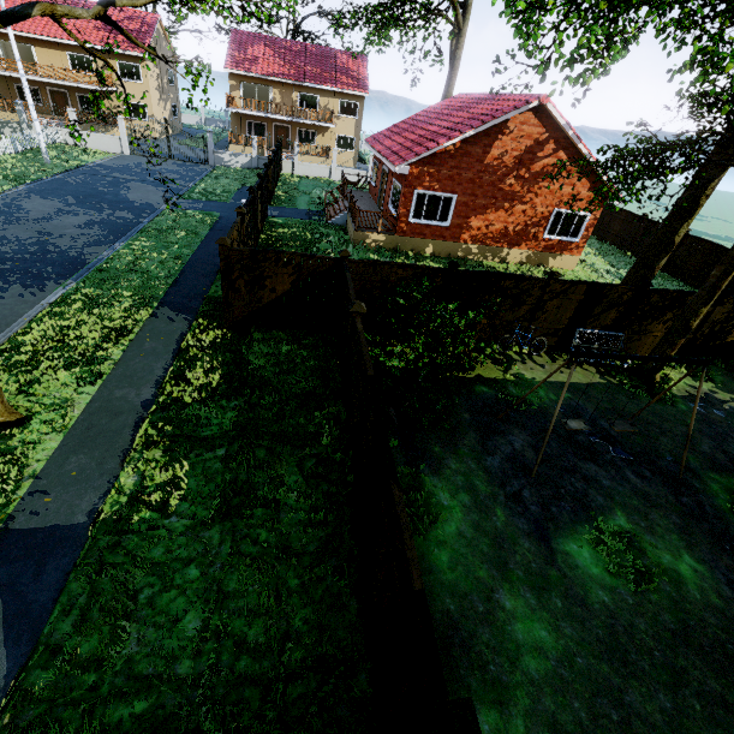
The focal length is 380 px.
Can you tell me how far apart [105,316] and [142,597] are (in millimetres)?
8246

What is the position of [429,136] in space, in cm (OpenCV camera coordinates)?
(284, -1050, 1749)

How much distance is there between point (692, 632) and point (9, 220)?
23.9 meters

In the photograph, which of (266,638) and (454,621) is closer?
(266,638)

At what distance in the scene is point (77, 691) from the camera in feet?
14.0

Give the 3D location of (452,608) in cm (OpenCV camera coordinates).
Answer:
(120, 341, 544)

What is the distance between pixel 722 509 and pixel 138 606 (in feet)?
34.9

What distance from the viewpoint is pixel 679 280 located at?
2152 cm

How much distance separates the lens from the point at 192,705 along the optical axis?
14.1ft

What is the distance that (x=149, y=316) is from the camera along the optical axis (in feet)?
35.8

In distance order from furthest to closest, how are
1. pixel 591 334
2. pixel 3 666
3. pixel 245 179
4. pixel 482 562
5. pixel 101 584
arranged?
pixel 245 179, pixel 591 334, pixel 482 562, pixel 101 584, pixel 3 666

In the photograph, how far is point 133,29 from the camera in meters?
34.8

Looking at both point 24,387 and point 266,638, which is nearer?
point 266,638

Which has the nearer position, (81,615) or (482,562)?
(81,615)

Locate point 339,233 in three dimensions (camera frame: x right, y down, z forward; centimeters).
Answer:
(-144, -697, 2004)

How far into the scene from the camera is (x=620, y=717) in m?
4.73

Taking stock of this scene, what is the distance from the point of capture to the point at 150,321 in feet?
35.2

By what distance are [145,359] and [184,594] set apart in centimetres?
598

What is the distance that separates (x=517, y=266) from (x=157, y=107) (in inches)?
1558

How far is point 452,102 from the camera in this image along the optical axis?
72.5 ft

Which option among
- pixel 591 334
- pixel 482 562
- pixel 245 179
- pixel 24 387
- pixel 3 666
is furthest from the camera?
pixel 245 179

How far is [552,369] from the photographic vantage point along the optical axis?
11512mm

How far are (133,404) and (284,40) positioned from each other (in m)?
45.5
